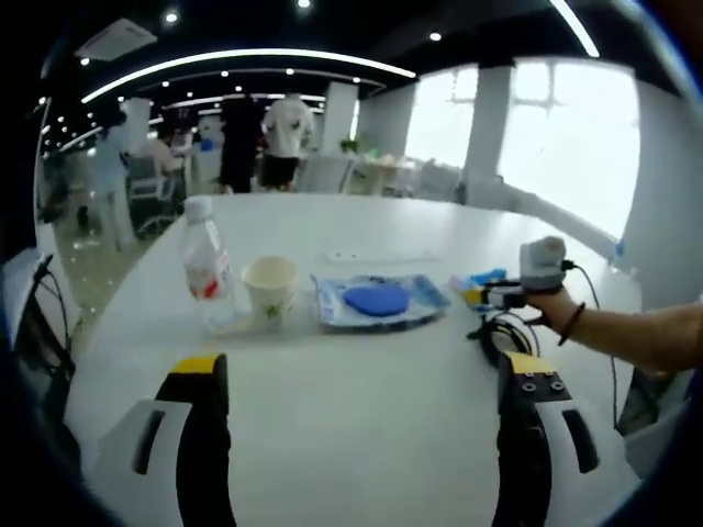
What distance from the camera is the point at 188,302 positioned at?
289mm

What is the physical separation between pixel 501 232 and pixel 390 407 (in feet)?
3.116

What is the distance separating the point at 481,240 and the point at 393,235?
34.0 centimetres

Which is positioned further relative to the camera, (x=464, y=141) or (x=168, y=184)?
(x=464, y=141)

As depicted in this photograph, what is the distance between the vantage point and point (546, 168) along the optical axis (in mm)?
1740

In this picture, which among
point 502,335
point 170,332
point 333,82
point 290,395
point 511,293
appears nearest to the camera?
point 290,395

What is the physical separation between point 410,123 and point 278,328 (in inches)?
189.70

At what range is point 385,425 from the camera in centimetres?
18.8

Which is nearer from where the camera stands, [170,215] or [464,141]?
[170,215]

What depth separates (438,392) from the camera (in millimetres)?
227

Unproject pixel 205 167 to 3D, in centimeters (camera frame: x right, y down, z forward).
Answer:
(-248.5, -144.5, 294.3)

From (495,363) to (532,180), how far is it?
259.8 centimetres

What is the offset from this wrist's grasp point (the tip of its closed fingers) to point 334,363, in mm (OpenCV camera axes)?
(-28, 76, 129)

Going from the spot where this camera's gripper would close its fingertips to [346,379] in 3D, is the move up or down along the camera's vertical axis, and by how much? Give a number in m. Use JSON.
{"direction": "down", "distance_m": 0.087}

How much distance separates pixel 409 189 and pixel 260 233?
7.465 feet

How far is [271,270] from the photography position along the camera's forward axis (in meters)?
0.292

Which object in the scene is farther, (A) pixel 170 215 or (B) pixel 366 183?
(B) pixel 366 183

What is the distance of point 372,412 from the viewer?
201 mm

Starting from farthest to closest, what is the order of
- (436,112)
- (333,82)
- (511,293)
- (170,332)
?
(333,82) → (436,112) → (511,293) → (170,332)

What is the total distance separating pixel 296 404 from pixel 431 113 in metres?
4.472

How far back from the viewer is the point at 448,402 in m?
0.214

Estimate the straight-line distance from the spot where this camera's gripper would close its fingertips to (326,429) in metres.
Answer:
0.130

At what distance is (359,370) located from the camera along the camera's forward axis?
0.250 metres

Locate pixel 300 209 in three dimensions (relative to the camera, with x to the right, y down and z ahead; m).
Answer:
(-0.203, -0.163, 0.760)

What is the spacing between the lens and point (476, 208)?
4.488 feet

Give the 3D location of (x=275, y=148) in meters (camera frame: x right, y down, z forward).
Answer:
(-0.909, -1.157, 2.176)

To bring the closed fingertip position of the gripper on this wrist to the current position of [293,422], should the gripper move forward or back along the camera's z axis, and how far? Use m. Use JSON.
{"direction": "forward", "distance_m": 0.054}
